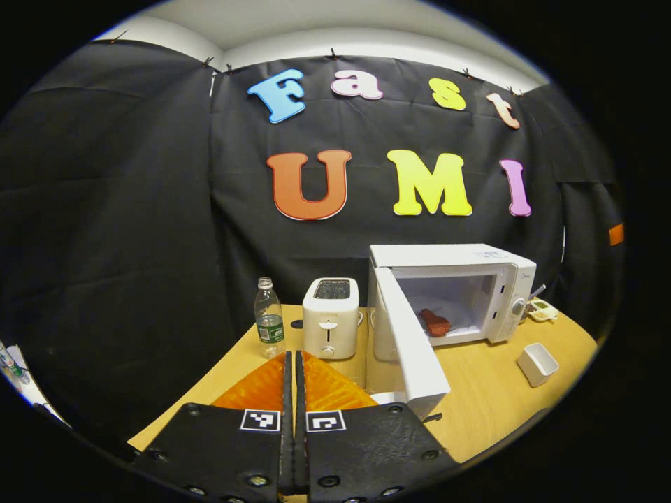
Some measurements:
- the spot at (214, 336) depth (from camera): 0.782 meters
- nearer the camera, the spot at (379, 418) or the spot at (365, 108): The spot at (379, 418)
- the spot at (296, 140) distance from lens: 0.794 meters
- lens-to-spot at (326, 185) distance: 0.814 meters
- measured distance the spot at (296, 140) to the spot at (476, 148): 0.817 meters
- the spot at (244, 297) z distance from camera: 0.864 meters
- viewer distance to the spot at (476, 148): 0.779 meters
